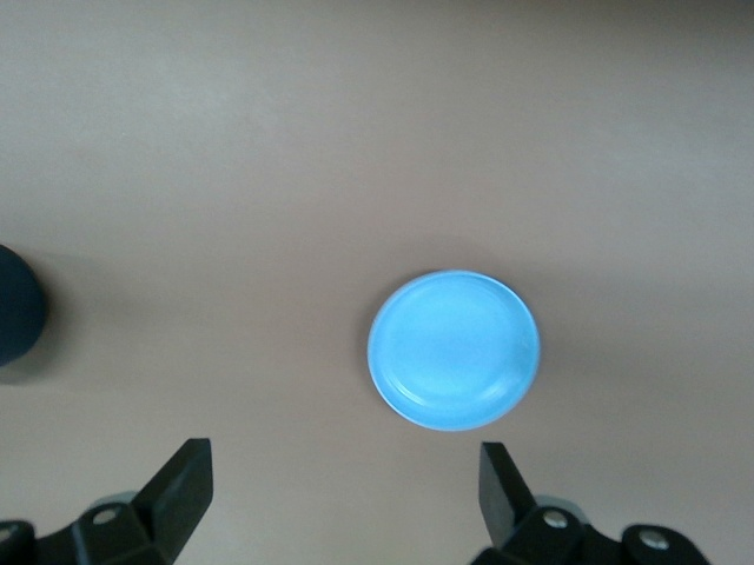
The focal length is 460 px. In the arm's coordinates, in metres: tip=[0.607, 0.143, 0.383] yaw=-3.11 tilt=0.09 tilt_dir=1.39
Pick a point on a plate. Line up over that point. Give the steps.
Plate: at (454, 340)
Going straight down, the gripper lands at: (373, 269)
Gap right in the image ≈ 0.096 m
Gap up in the image ≈ -0.088 m
Image right, in the arm's axes = (cos(yaw), sin(yaw)) = (cos(-3.11), sin(-3.11)) = (-1.000, -0.032)
Image up, in the arm's axes = (-sin(yaw), cos(yaw)) = (0.032, -1.000)
Move = gap right × image right + gap up × image up = 0.096 × (-1.000, -0.032) + (-0.088) × (0.032, -1.000) = (-0.099, 0.085) m
Goal = tip + move = (0.607, 0.143) + (-0.099, 0.085) = (0.508, 0.228) m
Length of the move = √((-0.099)² + 0.085²) = 0.130 m
Lined up to begin with (within 0.02 m)? 0.130 ≥ 0.02, so no
